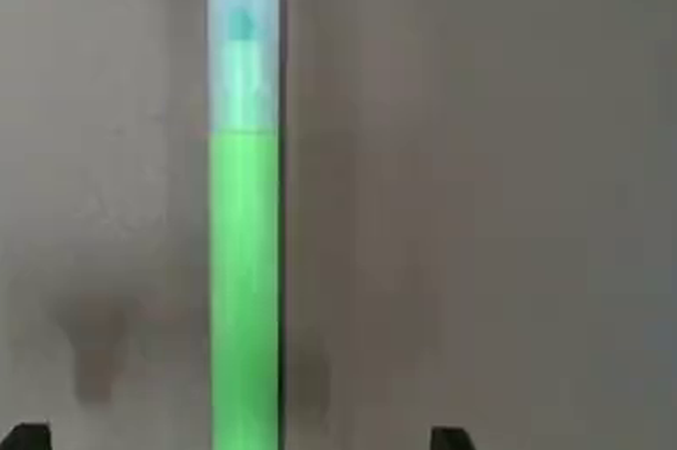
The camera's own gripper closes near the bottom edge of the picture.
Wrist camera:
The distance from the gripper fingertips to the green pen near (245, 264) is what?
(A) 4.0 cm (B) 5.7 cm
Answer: A
